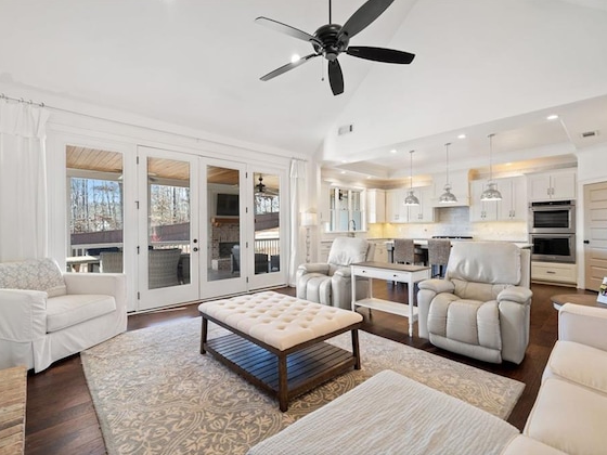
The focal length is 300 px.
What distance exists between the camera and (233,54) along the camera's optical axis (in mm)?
3808

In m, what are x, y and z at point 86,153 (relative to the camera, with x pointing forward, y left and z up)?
(3.86, 2.77, 0.95)

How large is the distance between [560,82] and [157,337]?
5111 mm

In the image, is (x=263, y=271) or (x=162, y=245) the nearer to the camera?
(x=162, y=245)

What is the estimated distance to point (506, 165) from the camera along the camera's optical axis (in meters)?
6.75

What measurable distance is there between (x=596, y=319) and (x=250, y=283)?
456 centimetres

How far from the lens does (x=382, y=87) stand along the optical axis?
4744 millimetres

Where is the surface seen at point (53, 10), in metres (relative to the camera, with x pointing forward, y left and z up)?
(2.84, 2.34, 2.04)

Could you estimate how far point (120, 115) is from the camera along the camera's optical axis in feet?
13.1

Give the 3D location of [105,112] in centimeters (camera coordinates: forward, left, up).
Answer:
(389, 254, 148)

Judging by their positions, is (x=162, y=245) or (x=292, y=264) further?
(x=292, y=264)

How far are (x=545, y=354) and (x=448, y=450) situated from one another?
2.49m

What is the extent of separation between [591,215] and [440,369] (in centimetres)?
490

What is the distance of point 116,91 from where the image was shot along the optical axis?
3734 mm

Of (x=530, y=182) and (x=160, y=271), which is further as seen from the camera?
(x=530, y=182)

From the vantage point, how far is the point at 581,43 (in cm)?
302

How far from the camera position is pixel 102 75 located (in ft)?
11.5

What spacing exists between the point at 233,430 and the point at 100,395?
110cm

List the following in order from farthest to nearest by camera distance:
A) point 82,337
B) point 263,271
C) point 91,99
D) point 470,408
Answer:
point 263,271
point 91,99
point 82,337
point 470,408

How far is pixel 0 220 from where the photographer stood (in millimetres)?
3153

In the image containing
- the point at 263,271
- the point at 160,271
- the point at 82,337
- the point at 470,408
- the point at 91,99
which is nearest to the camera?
the point at 470,408

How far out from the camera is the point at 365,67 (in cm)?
477

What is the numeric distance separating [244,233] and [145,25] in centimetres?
316
